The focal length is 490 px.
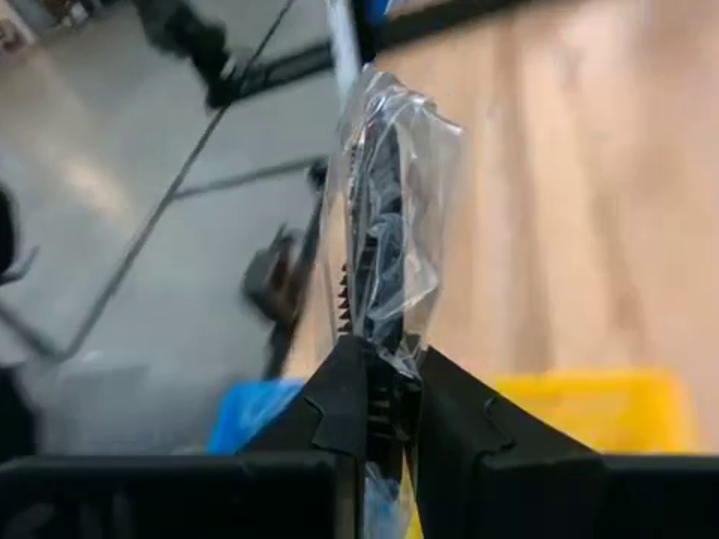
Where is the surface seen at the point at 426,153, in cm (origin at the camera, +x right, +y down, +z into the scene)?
(1.5, -2.6, 11.0)

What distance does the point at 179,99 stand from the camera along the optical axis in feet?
11.35

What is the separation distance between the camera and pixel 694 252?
0.30 meters

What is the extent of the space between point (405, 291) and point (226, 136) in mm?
2852

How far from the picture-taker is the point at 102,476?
0.109 ft

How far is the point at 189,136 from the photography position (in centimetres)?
294.5

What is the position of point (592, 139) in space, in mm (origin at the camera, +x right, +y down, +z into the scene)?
(188, -105, 403)

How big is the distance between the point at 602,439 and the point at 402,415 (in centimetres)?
18.8

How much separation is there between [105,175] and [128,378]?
8.834 ft

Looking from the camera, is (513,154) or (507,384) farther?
(513,154)

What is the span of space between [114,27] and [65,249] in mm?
3709

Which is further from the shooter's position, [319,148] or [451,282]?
[319,148]

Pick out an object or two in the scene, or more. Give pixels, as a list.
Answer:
- clear plastic packet [384, 225]

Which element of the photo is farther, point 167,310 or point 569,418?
point 167,310

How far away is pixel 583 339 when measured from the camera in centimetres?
29.5

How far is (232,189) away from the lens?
90.92 inches

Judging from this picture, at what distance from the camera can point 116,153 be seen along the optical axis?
324.7cm

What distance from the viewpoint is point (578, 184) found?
1.235 feet
